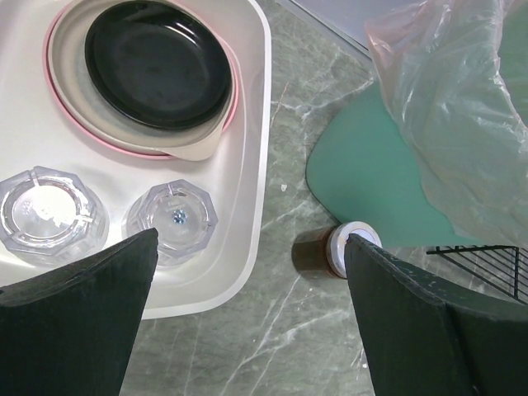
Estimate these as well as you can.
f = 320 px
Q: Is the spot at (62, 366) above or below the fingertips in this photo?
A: In the photo, the spot at (62, 366) is below the fingertips.
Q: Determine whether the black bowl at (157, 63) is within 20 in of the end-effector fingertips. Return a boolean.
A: True
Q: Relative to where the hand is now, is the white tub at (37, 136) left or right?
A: Left, no doubt.
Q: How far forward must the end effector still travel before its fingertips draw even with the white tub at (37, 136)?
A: Roughly 0.16 m ahead of the tips.
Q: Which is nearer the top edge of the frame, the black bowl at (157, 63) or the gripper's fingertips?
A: The black bowl at (157, 63) is nearer the top of the frame than the gripper's fingertips.
